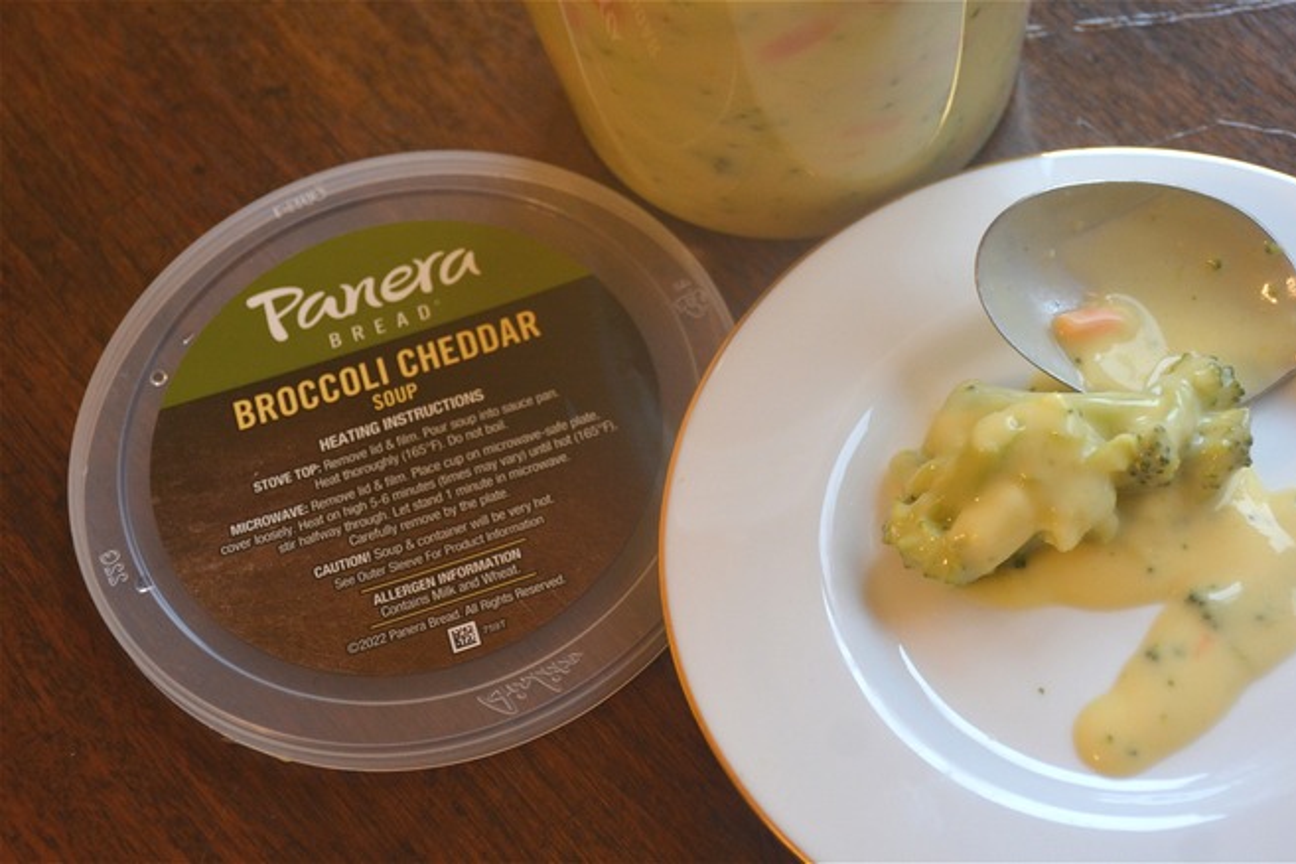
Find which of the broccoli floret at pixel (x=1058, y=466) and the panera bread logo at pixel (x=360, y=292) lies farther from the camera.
The panera bread logo.

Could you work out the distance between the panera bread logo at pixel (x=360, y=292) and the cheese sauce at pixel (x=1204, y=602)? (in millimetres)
157 millimetres.

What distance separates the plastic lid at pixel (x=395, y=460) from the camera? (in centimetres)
32.9 centimetres.

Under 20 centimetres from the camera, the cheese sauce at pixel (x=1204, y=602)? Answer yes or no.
No.

